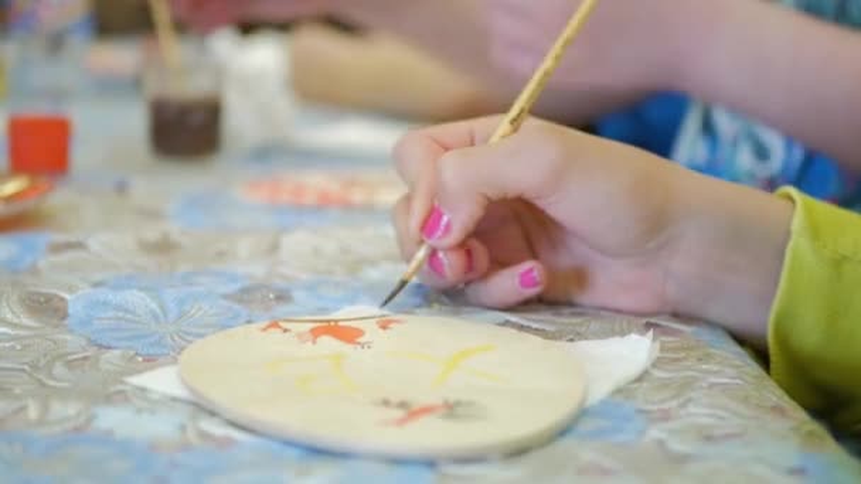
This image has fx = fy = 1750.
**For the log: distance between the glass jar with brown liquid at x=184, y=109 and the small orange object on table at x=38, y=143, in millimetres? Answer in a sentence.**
The real-world distance between the glass jar with brown liquid at x=184, y=109 and the small orange object on table at x=38, y=143 is approximately 154 millimetres.

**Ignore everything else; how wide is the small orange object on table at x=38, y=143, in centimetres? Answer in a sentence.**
The small orange object on table at x=38, y=143 is approximately 5 centimetres in width.

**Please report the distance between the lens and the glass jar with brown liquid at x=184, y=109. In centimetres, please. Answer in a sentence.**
The range from the camera to the glass jar with brown liquid at x=184, y=109 is 152 centimetres.

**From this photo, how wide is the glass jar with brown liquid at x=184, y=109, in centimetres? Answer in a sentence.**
The real-world width of the glass jar with brown liquid at x=184, y=109 is close to 6 centimetres.

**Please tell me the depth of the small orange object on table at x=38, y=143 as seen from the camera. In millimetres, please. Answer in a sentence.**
Looking through the camera, the small orange object on table at x=38, y=143 is about 1414 millimetres away.

